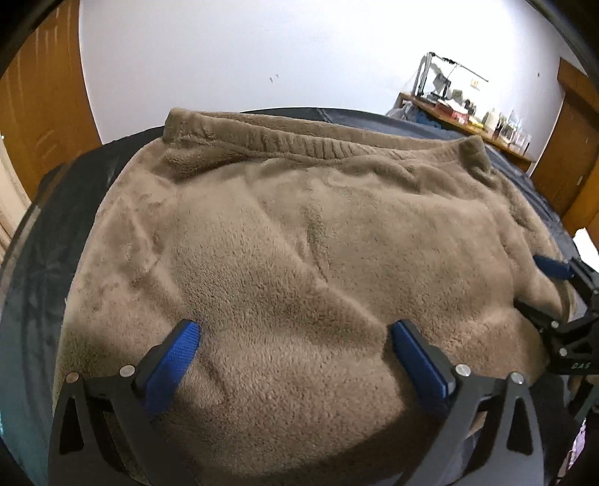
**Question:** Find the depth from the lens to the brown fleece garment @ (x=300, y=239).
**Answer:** 12.8 cm

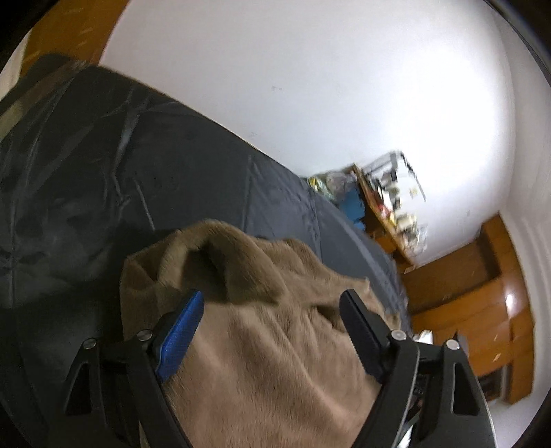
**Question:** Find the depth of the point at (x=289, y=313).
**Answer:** 18.1 cm

